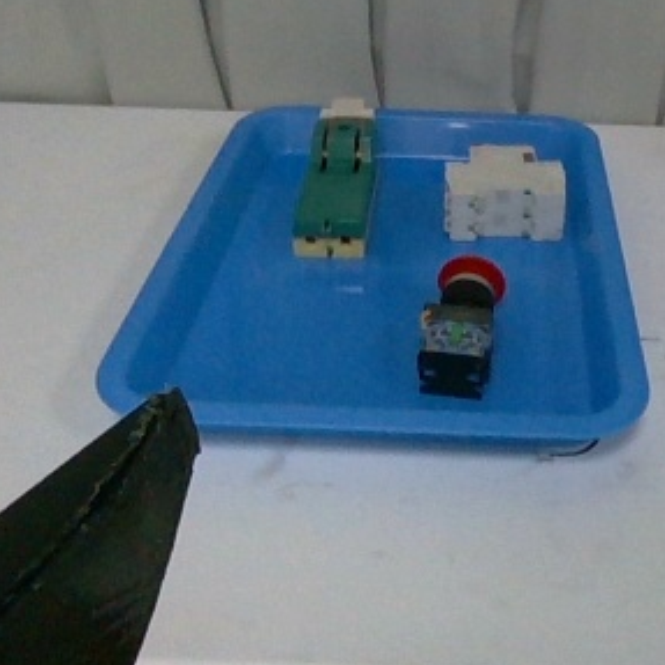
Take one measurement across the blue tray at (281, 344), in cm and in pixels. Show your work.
Real size ≈ 25.9 cm
Opposite edges: (159, 263), (627, 287)
Apparent size = √((627 - 159)² + (287 - 263)²) = 469 px
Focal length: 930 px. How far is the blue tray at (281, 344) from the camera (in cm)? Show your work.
Depth = focal length × real size / apparent size = 930 × 25.9 / 469 = 51.4 cm
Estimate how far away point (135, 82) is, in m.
0.719
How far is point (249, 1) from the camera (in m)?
0.674
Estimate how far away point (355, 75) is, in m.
0.710
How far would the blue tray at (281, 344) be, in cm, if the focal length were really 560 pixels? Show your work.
Depth = focal length × real size / apparent size = 560 × 25.9 / 469 = 30.9 cm
